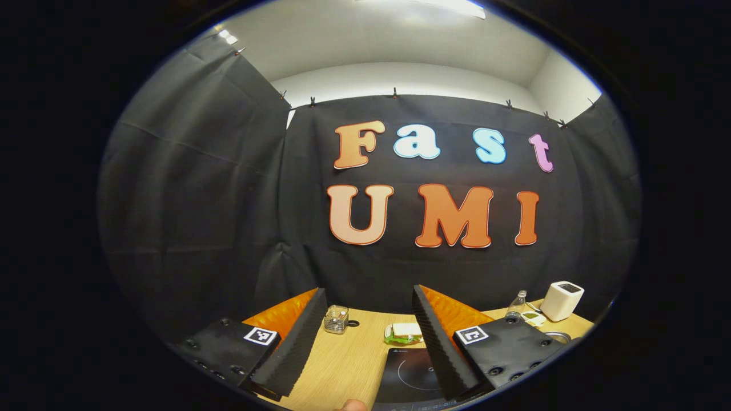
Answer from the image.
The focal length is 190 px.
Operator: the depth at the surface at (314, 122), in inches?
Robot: About 37.9 inches.
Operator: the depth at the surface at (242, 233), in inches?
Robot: About 24.3 inches.
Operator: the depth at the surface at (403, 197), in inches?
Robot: About 30.8 inches.
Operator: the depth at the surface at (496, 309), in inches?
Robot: About 23.6 inches.
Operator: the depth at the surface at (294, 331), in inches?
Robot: About 2.9 inches.
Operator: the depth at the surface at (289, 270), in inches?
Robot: About 31.5 inches.
